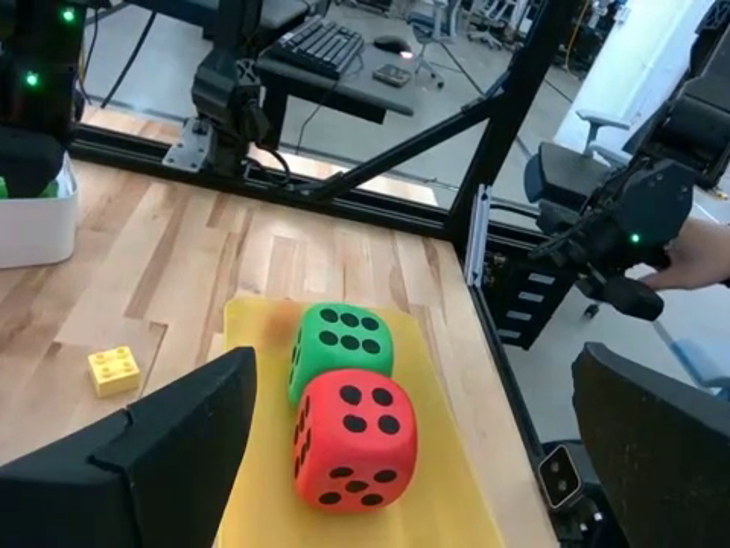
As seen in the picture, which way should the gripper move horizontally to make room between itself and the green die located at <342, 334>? Right.
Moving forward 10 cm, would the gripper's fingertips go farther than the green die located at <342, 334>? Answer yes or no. No.
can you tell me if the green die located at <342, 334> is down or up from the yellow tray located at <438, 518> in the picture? Up.
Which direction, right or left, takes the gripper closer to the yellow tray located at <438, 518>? Right.
